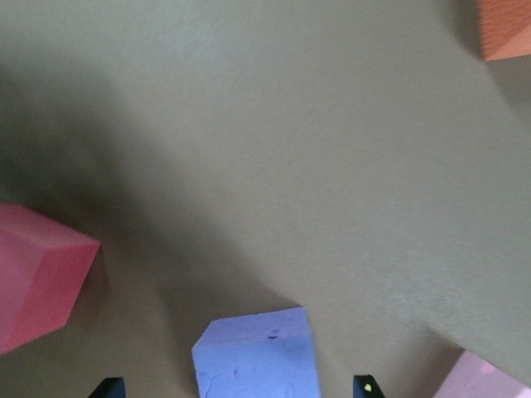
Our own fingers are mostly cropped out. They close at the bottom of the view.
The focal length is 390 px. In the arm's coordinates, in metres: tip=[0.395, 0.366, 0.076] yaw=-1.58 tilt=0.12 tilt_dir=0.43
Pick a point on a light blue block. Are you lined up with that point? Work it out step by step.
Light blue block: at (255, 365)
Going straight down, the gripper lands at: (245, 366)
Gap right in the picture ~ 0.005 m
Gap up in the picture ~ 0.000 m
Picture right, in the arm's axes = (cos(yaw), sin(yaw)) = (cos(-1.58), sin(-1.58)) = (-0.009, -1.000)
Picture up, in the arm's axes = (-sin(yaw), cos(yaw)) = (1.000, -0.009)
Move = gap right * picture right + gap up * picture up = 0.005 * (-0.009, -1.000) + 0.000 * (1.000, -0.009) = (0.000, -0.005) m
New position = tip + move = (0.395, 0.366) + (0.000, -0.005) = (0.395, 0.361) m
Length of the move = sqrt(0.000**2 + (-0.005)**2) = 0.005 m
Lined up (within 0.02 m)? 0.005 < 0.02, so yes
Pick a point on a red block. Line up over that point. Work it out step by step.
Red block: at (518, 26)
Going straight down, the gripper lands at: (245, 366)
Gap right in the picture ~ 0.143 m
Gap up in the picture ~ 0.170 m
Picture right, in the arm's axes = (cos(yaw), sin(yaw)) = (cos(-1.58), sin(-1.58)) = (-0.009, -1.000)
Picture up, in the arm's axes = (-sin(yaw), cos(yaw)) = (1.000, -0.009)
Move = gap right * picture right + gap up * picture up = 0.143 * (-0.009, -1.000) + 0.170 * (1.000, -0.009) = (0.169, -0.145) m
New position = tip + move = (0.395, 0.366) + (0.169, -0.145) = (0.564, 0.221) m
Length of the move = sqrt(0.169**2 + (-0.145)**2) = 0.223 m
Already lined up (within 0.02 m)? 0.223 >= 0.02, so no
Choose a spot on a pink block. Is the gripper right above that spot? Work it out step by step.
Pink block: at (15, 265)
Going straight down, the gripper lands at: (245, 366)
Gap right in the picture ~ -0.110 m
Gap up in the picture ~ 0.049 m
Picture right, in the arm's axes = (cos(yaw), sin(yaw)) = (cos(-1.58), sin(-1.58)) = (-0.009, -1.000)
Picture up, in the arm's axes = (-sin(yaw), cos(yaw)) = (1.000, -0.009)
Move = gap right * picture right + gap up * picture up = -0.110 * (-0.009, -1.000) + 0.049 * (1.000, -0.009) = (0.050, 0.110) m
New position = tip + move = (0.395, 0.366) + (0.050, 0.110) = (0.445, 0.476) m
Length of the move = sqrt(0.050**2 + 0.110**2) = 0.121 m
Lined up (within 0.02 m)? 0.121 >= 0.02, so no
